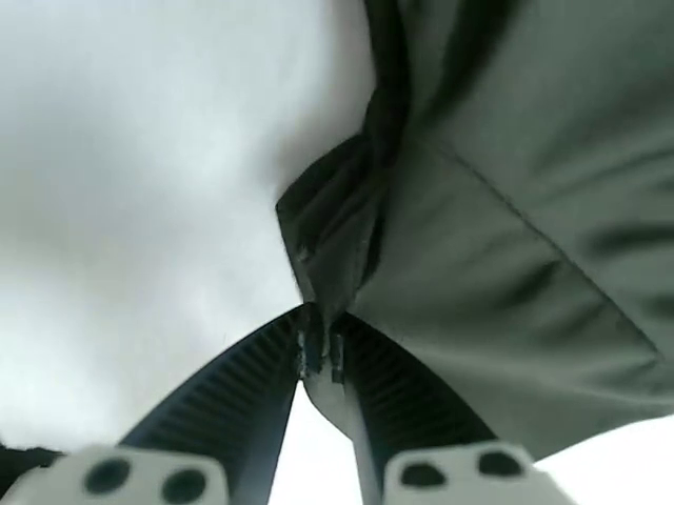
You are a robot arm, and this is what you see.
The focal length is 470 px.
Length of the straight line joining point 112,128 and point 493,186, in centimeters? Roughly is fine. Answer in JSON.
Answer: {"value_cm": 11}
Tell me how far into the scene point 422,83 sits, measured from the camera. In centimeters, please. Roughly is fine. Answer in JSON.
Answer: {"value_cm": 13}
Checking: how far is point 165,374 from my camera right now, in centimeters? Roughly is fine. Answer in JSON.
Answer: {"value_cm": 17}
Find the depth of point 86,68. In centimeters, please. Roughly is fine. Answer in JSON.
Answer: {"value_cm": 13}
Please compute the straight-line distance between point 165,374 and point 464,489. In centimeters, please. Roughly is fine. Answer in JSON.
Answer: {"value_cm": 13}
